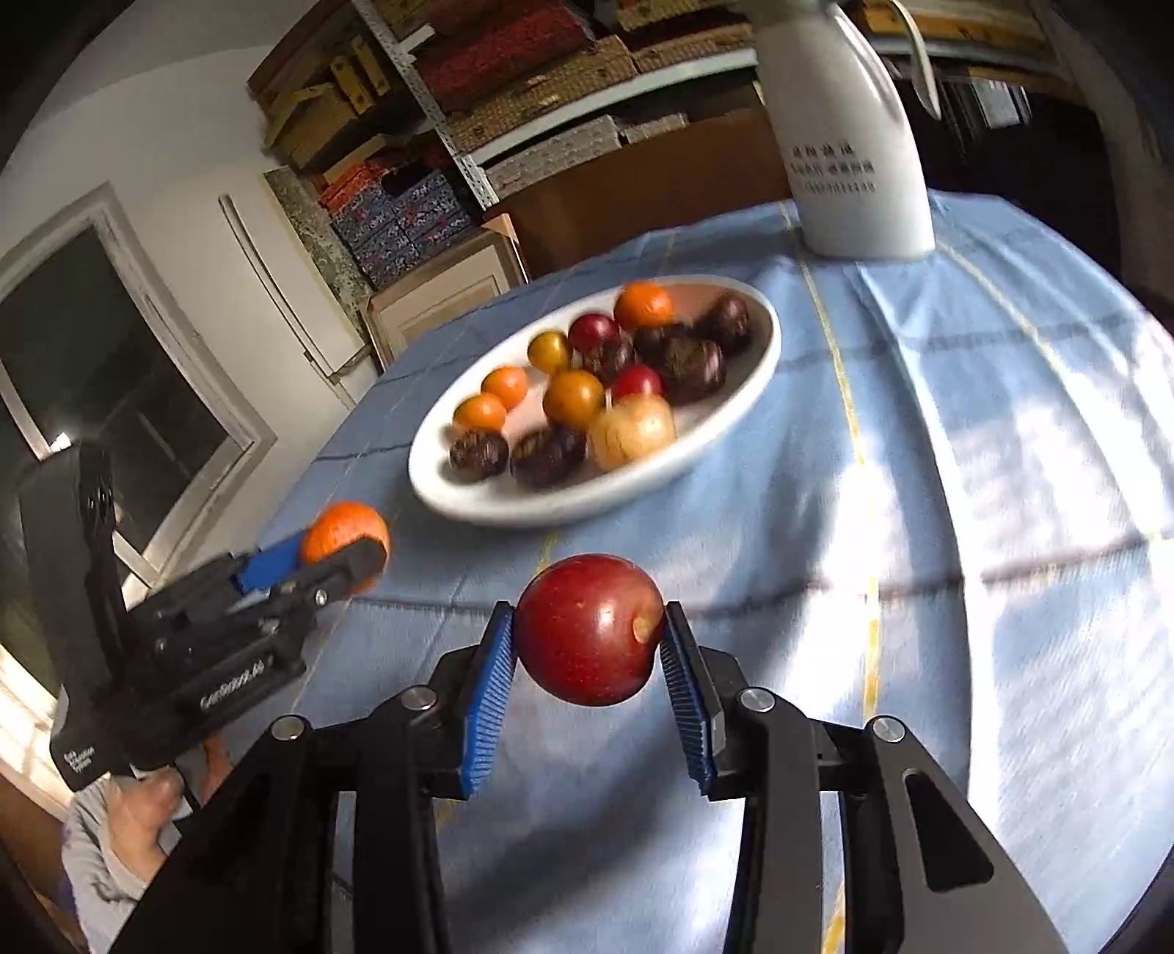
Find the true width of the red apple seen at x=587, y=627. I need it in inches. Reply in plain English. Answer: The span of the red apple seen at x=587, y=627 from edge to edge is 1.5 in.
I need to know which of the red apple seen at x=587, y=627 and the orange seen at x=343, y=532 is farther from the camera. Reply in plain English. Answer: Between the red apple seen at x=587, y=627 and the orange seen at x=343, y=532, the more distant from the lens is the orange.
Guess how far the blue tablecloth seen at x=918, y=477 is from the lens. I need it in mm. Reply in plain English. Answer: From the lens, the blue tablecloth seen at x=918, y=477 is about 158 mm away.
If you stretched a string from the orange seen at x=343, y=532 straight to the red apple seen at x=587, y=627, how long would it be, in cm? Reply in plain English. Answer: In the real scene, the orange seen at x=343, y=532 and the red apple seen at x=587, y=627 are separated by 13.0 cm, point to point.
